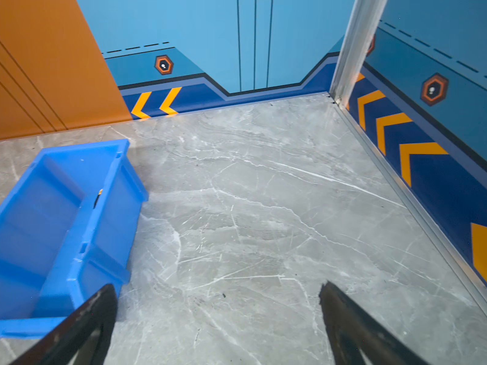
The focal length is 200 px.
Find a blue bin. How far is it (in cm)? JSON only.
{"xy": [49, 250], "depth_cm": 33.1}
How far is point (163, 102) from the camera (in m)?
0.576
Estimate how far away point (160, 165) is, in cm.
45.1
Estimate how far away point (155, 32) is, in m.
0.456
